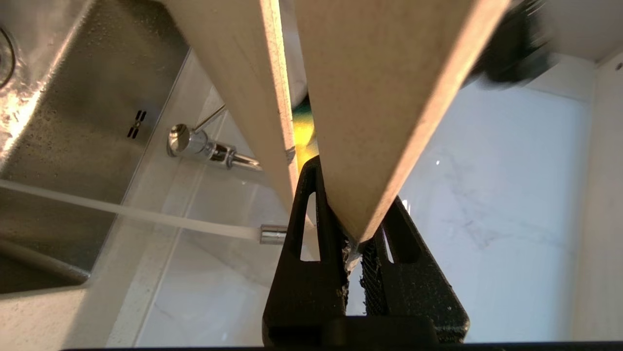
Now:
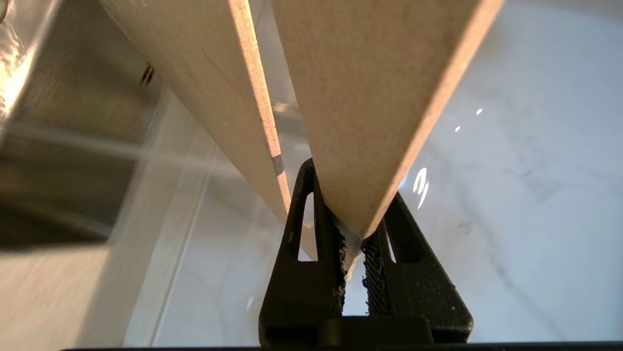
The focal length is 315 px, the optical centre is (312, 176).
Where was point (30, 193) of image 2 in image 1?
[17, 234]
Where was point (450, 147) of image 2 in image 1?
[403, 198]
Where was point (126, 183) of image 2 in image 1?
[108, 227]
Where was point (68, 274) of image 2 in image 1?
[47, 313]
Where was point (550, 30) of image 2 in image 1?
[489, 99]
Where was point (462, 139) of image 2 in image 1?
[413, 192]
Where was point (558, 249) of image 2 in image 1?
[497, 293]
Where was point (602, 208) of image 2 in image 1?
[533, 256]
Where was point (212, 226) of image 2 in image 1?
[186, 266]
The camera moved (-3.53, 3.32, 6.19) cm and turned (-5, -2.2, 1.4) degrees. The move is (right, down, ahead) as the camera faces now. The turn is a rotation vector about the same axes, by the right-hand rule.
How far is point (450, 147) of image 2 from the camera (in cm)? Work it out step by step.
Match in image 1: (403, 198)
Lens distortion: small
Without the rotation = (403, 198) rotated by (5, 2.2, -1.4) degrees = (416, 168)
Disparity in x = 416 − 450 = -34 px
Pixels from centre = 416 − 312 = 104 px
Depth = (focal length × move right − pixels from centre × move ahead) ÷ disparity = (315 × (-3.53) − 104 × 6.19) ÷ (-34) = (-1111.95 − 643.76) ÷ (-34) = -1755.71 ÷ (-34) = 51.6 cm
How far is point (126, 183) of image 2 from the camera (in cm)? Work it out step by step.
Match in image 1: (108, 227)
Lens distortion: small
Without the rotation = (108, 227) rotated by (5, 2.2, -1.4) degrees = (128, 203)
Disparity in y = 203 − 183 = 20 px
Pixels from centre = 203 − 176 = 27 px
Depth = (focal length × move down − pixels from centre × move ahead) ÷ disparity = (315 × 3.32 − 27 × 6.19) ÷ 20 = (1045.8 − 167.13) ÷ 20 = 878.67 ÷ 20 = 43.9 cm
